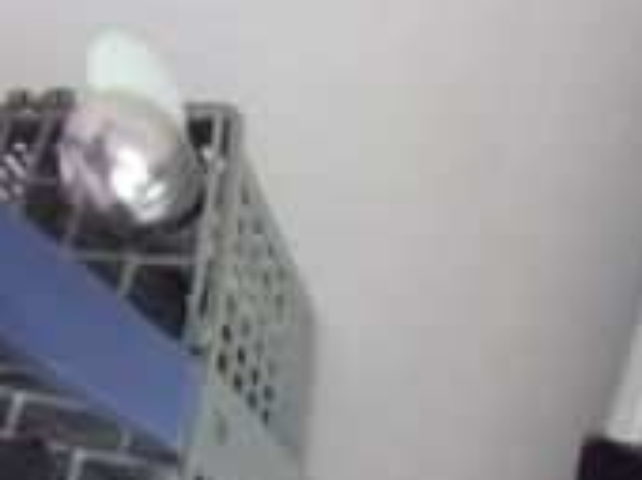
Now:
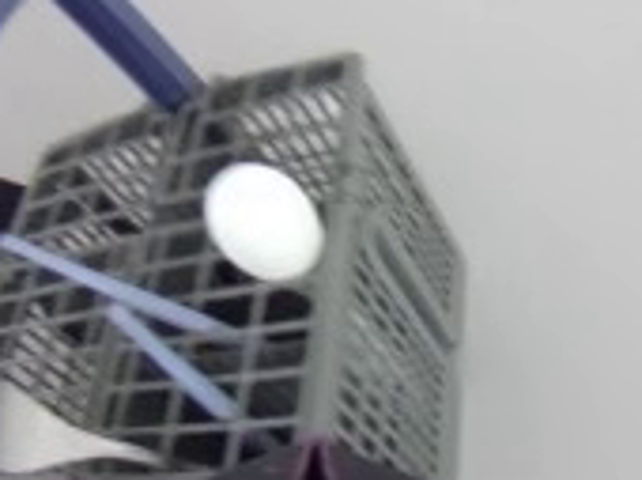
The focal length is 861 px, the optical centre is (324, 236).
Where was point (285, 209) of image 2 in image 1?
moved
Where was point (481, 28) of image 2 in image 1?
out of view
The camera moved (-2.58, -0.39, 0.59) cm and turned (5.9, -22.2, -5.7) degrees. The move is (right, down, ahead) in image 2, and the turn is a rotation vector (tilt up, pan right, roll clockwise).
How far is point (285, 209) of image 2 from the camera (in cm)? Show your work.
Match in image 1: it moved, so can't triangulate
Estimated depth ~ 25.5 cm
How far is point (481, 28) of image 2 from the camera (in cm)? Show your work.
Match in image 1: out of view, so can't triangulate
Estimated depth ~ 45.8 cm
